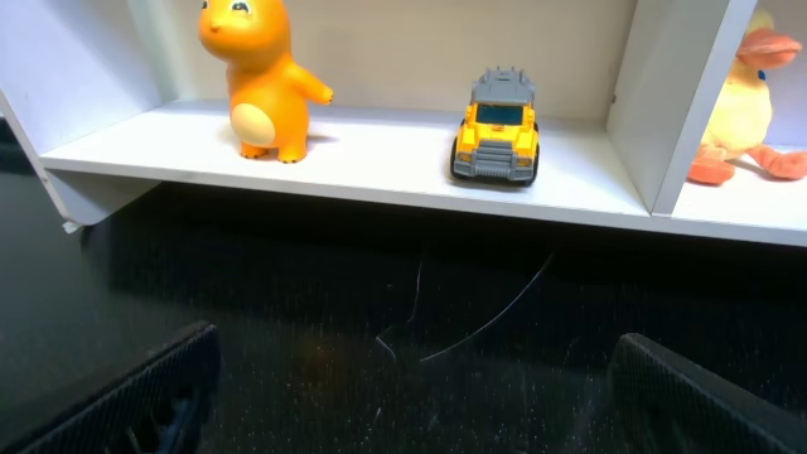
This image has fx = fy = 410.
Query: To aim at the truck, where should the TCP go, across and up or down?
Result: 6.0 centimetres to the right; 1.0 centimetres up.
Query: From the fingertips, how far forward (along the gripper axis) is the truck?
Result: 22.1 centimetres.
